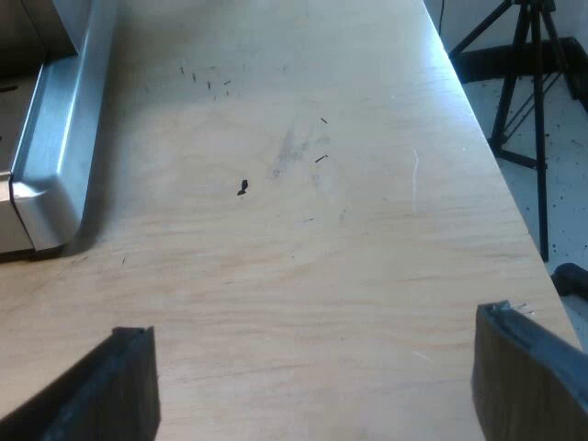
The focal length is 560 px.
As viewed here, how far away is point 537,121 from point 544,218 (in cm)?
20.8

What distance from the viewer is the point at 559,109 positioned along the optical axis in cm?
146.8

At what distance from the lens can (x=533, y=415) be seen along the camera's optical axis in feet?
0.292

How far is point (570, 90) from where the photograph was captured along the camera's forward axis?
1497 mm

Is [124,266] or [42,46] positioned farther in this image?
[42,46]

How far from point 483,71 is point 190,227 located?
1.364 metres

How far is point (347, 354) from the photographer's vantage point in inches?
11.46

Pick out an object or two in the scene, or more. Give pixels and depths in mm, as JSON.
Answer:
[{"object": "table", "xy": [303, 257], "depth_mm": 330}]

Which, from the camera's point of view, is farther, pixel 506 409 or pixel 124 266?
pixel 124 266

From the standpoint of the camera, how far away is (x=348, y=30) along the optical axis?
46.4 cm

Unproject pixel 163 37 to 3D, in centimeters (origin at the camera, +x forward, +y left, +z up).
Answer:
(48.3, 11.9, 16.6)

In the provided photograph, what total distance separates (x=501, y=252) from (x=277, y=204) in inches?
5.40

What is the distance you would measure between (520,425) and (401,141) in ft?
0.995

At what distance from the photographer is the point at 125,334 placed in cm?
10.2

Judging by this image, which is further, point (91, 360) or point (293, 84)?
point (293, 84)

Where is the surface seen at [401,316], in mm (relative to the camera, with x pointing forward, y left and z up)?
(301, -53, -46)

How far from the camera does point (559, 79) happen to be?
1.534m

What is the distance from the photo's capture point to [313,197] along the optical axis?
1.173 ft
